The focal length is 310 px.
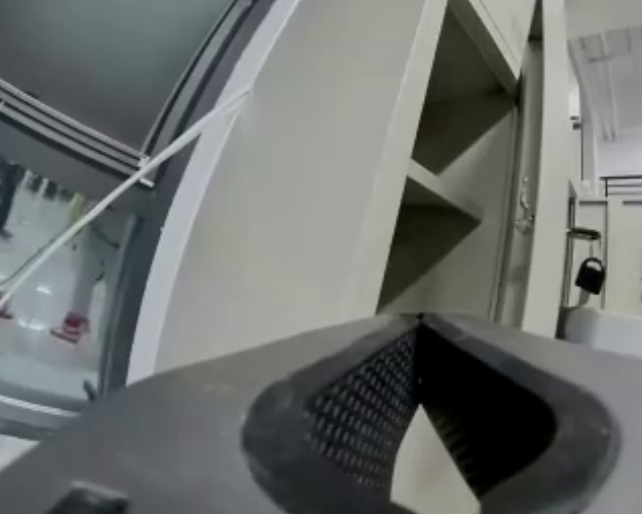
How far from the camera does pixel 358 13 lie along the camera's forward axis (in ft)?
1.020

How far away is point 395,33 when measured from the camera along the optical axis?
23.7 centimetres

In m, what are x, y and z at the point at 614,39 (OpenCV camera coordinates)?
(4.479, -3.146, 2.444)

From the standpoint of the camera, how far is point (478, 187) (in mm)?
448

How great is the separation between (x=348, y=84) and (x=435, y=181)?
16.3 centimetres

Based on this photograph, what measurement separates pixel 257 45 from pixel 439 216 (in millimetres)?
666

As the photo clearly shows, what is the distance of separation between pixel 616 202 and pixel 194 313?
107.9cm

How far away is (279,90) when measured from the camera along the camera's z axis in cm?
42.4

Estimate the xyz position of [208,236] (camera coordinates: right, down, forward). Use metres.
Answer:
(-0.167, -0.025, 0.473)

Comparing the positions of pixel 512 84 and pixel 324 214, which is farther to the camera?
pixel 512 84

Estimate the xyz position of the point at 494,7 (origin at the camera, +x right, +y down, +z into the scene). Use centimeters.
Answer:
(23.9, -35.8, 29.2)

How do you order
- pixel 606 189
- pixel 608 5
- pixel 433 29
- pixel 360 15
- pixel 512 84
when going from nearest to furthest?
pixel 433 29 < pixel 360 15 < pixel 512 84 < pixel 608 5 < pixel 606 189

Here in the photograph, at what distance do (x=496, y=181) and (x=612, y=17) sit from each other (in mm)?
1796

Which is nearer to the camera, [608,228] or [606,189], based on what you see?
[608,228]

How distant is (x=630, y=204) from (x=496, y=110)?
64.3 cm

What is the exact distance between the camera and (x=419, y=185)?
0.342 meters

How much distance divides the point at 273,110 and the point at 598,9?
1945mm

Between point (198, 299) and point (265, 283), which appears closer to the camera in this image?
point (265, 283)

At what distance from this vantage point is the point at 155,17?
2.352 ft

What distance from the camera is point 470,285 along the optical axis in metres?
0.439

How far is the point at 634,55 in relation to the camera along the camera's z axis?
2489 millimetres

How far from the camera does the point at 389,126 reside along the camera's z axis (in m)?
0.215

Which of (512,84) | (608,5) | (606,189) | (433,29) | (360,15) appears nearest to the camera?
(433,29)
